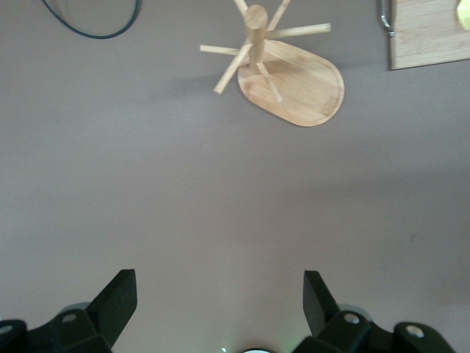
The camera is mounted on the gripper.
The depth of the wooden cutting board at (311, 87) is 57 centimetres.
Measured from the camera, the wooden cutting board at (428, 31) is 53 centimetres away.
